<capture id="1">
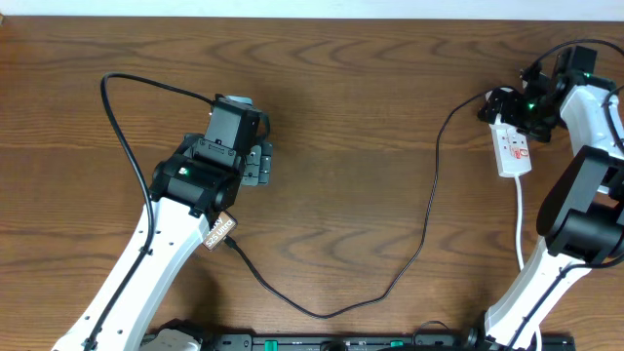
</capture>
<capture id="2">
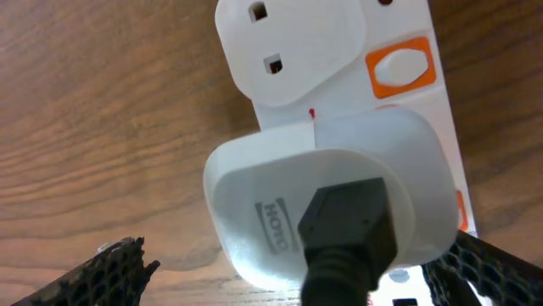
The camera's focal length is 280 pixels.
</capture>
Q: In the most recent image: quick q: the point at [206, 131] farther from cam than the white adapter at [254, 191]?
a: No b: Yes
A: b
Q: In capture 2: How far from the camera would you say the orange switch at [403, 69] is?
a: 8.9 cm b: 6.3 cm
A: a
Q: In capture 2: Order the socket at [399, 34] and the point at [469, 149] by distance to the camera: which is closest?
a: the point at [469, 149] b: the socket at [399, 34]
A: b
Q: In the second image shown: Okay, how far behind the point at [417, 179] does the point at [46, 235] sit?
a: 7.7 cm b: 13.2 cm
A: b
